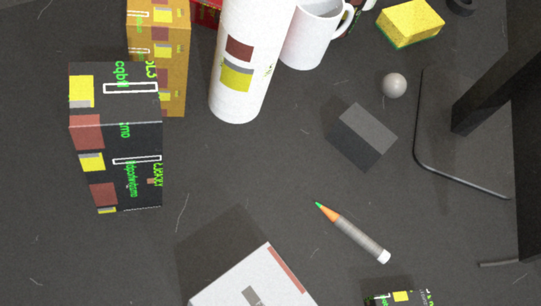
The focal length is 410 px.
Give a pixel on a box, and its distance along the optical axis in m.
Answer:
(118, 132), 0.331 m

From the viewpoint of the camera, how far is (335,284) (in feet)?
1.59

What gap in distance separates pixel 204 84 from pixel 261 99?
9.6 centimetres

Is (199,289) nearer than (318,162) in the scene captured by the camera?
Yes

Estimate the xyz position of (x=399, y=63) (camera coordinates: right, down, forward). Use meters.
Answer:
(0.222, -0.154, 0.703)

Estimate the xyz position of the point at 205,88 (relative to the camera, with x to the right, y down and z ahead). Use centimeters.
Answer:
(-9.2, -9.2, 58.4)

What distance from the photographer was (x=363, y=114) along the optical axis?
55.4 cm

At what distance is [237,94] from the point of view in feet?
1.67

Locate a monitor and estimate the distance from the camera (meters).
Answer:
(491,141), 0.645 meters

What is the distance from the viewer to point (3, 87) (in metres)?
0.51

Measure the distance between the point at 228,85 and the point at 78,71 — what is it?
19.6 cm

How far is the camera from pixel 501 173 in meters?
0.62

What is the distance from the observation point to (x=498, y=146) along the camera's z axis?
644mm

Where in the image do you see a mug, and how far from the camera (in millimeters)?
(313, 31), 574 millimeters

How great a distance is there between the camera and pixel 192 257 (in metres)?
0.46

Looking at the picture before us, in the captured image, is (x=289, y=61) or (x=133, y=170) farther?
(x=289, y=61)

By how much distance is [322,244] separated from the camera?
1.659ft

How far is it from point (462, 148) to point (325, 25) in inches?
11.08

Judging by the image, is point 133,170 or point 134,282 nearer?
point 133,170

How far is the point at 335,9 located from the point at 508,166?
1.170 feet
